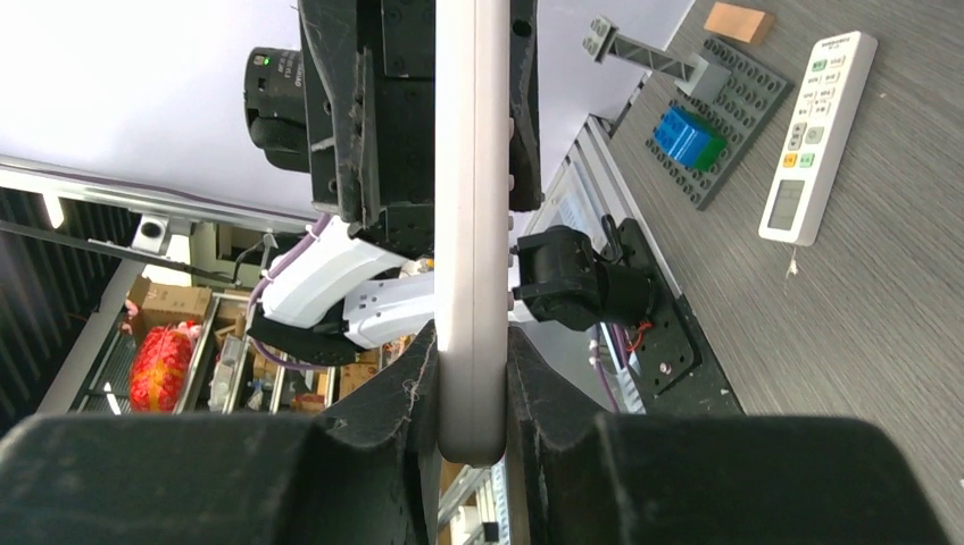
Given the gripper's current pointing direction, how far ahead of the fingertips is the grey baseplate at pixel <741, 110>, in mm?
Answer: 300 millimetres
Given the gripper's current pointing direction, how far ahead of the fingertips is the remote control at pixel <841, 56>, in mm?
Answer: 251 millimetres
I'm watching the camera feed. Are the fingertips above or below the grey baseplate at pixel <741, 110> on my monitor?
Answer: Below
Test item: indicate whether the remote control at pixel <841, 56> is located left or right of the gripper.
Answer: Right
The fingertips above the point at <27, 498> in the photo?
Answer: Yes
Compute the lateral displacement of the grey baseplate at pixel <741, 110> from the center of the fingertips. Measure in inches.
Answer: Right: 8.9 inches
